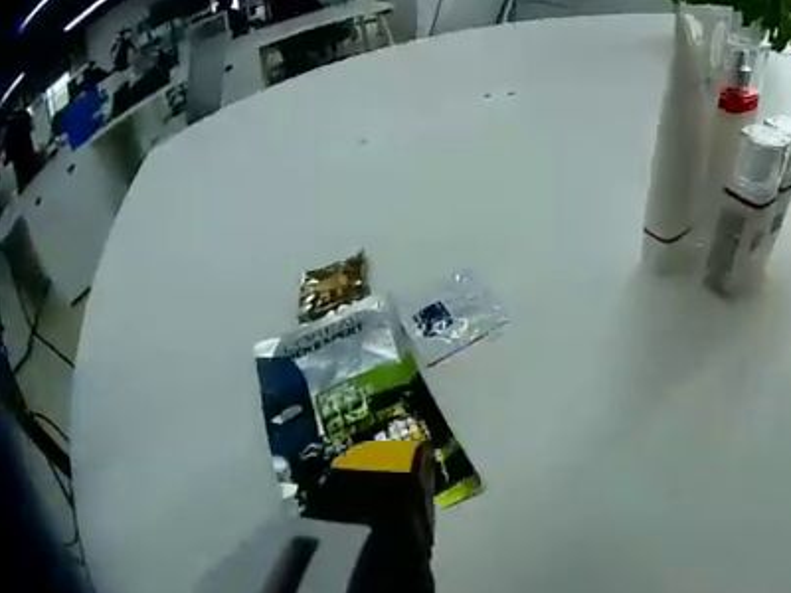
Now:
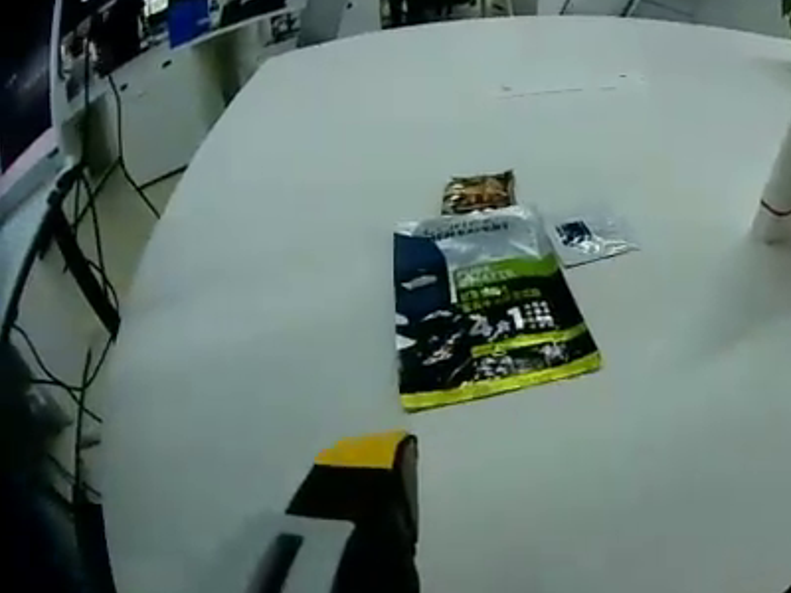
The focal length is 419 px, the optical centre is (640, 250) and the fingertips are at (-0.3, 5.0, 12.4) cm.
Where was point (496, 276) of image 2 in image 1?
[357, 394]
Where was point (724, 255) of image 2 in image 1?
[614, 302]
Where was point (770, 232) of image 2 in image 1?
[662, 261]
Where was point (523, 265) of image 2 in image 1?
[382, 376]
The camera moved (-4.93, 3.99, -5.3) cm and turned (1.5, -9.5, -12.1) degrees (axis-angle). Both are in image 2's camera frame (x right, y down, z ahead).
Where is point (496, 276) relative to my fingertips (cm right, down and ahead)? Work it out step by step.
Match in image 1: (357, 394)
Lens distortion: too large to triangulate
Estimated depth ≈ 27.1 cm
Right of the camera ≈ -9.7 cm
Down from the camera ≈ 1.7 cm
Offset = (right, down, depth) - fingertips = (-9.7, 1.7, 27.1) - (-0.3, 5.0, 12.4) = (-9.4, -3.3, 14.7) cm
Between the fingers? no
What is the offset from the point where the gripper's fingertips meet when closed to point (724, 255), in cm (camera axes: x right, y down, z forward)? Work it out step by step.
Match in image 1: (614, 302)
Lens distortion: small
Without the rotation = (614, 302) rotated by (-1.5, 9.5, 12.1) degrees = (672, 314)
Shift in y = 314 - 255 = 59 px
Pixels from centre = 314 - 250 = 64 px
Depth = (focal length * move down - pixels from centre * move ahead) / shift = (419 * 3.99 - 64 * (-5.3)) / 59 = (1671.81 - (-339.2)) / 59 = 2011.01 / 59 = 34.1 cm
Right of the camera ≈ 7.0 cm
Down from the camera ≈ 0.5 cm
Offset = (right, down, depth) - fingertips = (7.0, 0.5, 34.1) - (-0.3, 5.0, 12.4) = (7.3, -4.5, 21.7) cm
Between the fingers? no
